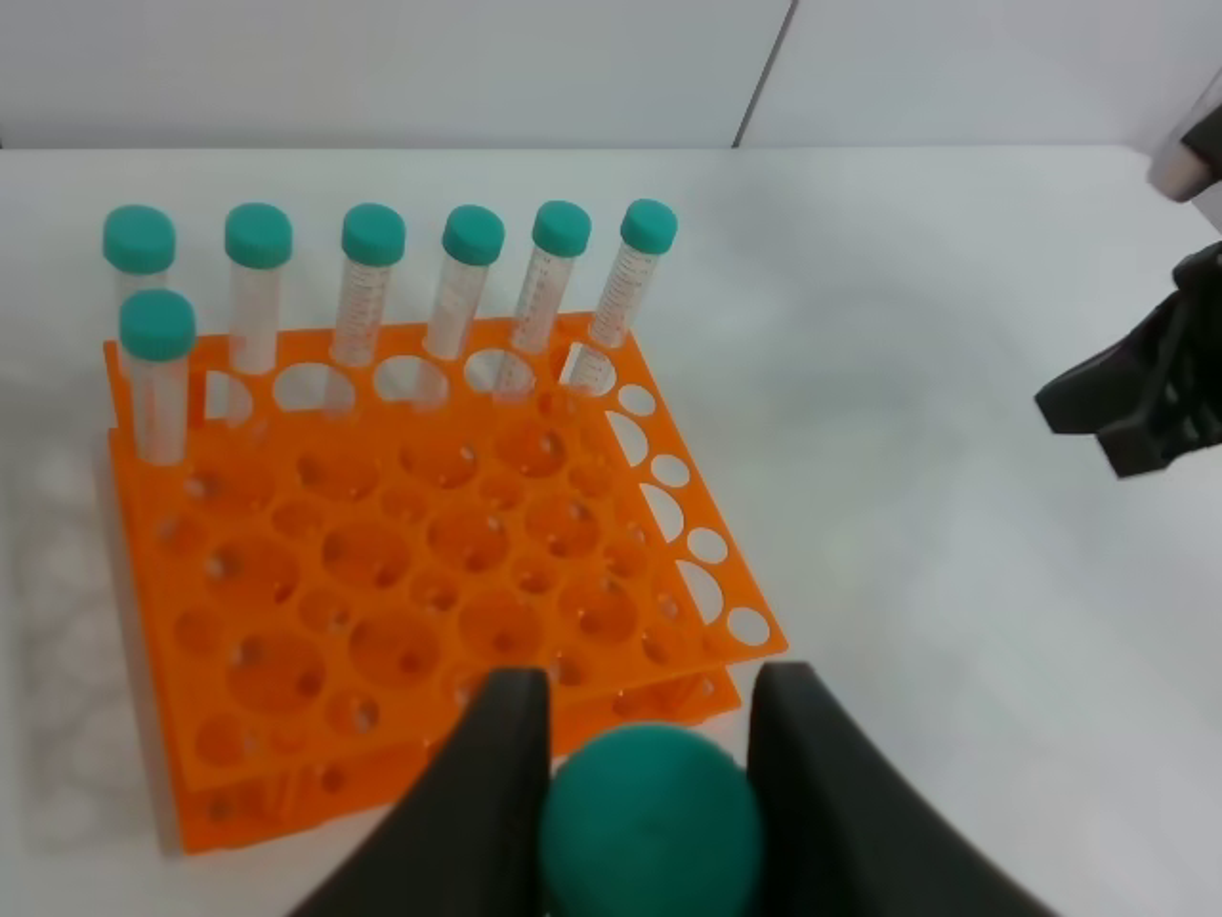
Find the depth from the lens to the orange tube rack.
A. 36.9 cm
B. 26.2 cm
A
